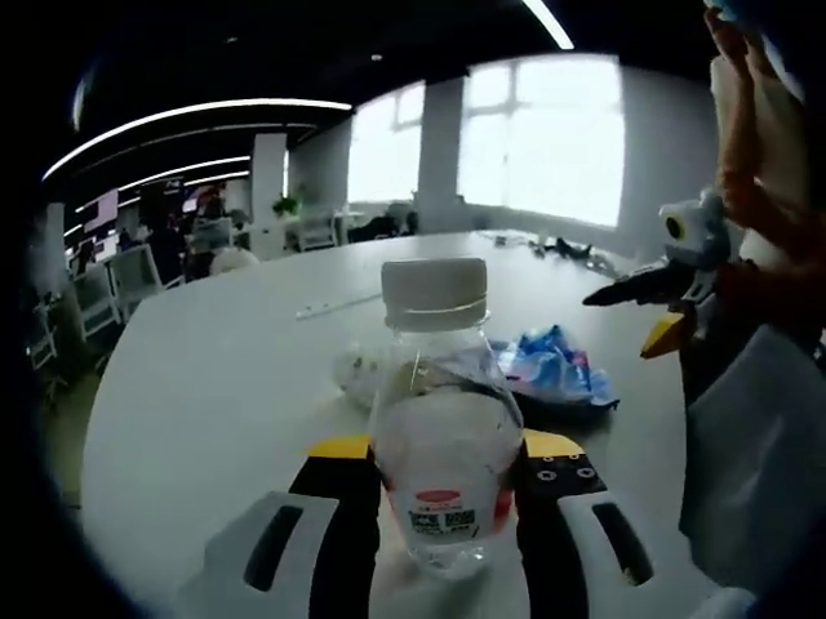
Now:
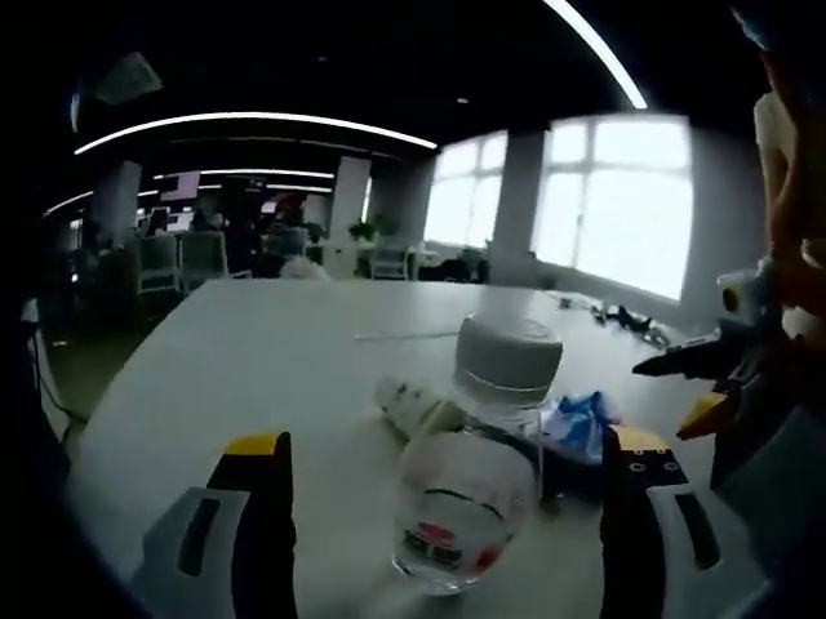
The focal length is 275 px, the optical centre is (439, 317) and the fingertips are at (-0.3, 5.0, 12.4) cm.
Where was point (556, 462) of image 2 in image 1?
[533, 405]
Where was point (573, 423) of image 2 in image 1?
[541, 362]
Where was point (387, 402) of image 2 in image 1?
[346, 381]
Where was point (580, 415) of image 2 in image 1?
[546, 354]
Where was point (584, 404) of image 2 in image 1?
[545, 340]
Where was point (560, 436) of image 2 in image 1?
[531, 378]
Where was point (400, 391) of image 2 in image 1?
[356, 366]
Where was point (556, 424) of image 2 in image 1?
[523, 366]
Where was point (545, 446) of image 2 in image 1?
[516, 390]
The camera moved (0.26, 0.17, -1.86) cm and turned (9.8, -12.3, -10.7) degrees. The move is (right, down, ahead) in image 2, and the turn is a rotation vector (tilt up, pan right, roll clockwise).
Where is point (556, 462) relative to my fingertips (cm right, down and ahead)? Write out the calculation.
Same point in image 1: (533, 405)
Lens distortion: too large to triangulate
Estimated depth: about 20.7 cm
Right of the camera: about 10.6 cm
Down from the camera: about 13.1 cm
From the fingertips = (right, down, depth) - fingertips = (10.6, 13.1, 20.7) - (-0.3, 5.0, 12.4) = (10.9, 8.1, 8.3) cm
Between the fingers? no
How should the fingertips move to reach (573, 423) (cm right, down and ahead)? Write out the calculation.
Same point in image 1: (541, 362)
Lens distortion: too large to triangulate
Estimated depth: about 21.2 cm
Right of the camera: about 12.0 cm
Down from the camera: about 9.5 cm
From the fingertips = (right, down, depth) - fingertips = (12.0, 9.5, 21.2) - (-0.3, 5.0, 12.4) = (12.3, 4.5, 8.8) cm
Between the fingers? no
